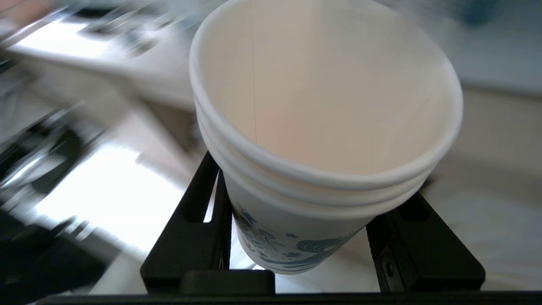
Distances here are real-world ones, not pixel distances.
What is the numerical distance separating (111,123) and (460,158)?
140.6 centimetres

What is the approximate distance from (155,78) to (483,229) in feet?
3.075

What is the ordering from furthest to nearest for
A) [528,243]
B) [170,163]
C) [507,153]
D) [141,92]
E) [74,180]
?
[74,180] > [170,163] > [141,92] > [528,243] > [507,153]

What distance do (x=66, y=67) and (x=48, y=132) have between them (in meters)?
1.122

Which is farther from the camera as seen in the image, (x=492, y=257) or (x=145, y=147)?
(x=145, y=147)

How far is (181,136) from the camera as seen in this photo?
1.204 meters

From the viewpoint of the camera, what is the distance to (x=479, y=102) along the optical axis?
0.440 metres

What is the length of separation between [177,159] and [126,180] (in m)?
0.648

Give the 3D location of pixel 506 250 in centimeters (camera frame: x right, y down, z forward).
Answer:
(54.7, 23.0, 64.5)

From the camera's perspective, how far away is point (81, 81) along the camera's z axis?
3.474 ft

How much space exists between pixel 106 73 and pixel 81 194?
3.724 ft

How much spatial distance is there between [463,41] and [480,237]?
0.482 m

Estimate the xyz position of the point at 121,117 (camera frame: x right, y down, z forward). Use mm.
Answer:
(-628, -142, 1150)

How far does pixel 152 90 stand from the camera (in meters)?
0.775

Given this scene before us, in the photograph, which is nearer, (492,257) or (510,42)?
(510,42)

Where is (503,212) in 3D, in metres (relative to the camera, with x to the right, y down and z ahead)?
(0.496, 0.130, 0.592)

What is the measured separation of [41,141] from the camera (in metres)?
1.811

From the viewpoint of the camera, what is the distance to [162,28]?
0.901 m

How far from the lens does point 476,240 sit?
26.78 inches

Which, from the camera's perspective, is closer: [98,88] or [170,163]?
[98,88]

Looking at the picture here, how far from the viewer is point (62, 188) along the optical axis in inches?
69.37

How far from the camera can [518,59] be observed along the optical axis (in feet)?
1.340

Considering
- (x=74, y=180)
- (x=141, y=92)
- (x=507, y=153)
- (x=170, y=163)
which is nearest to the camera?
(x=507, y=153)
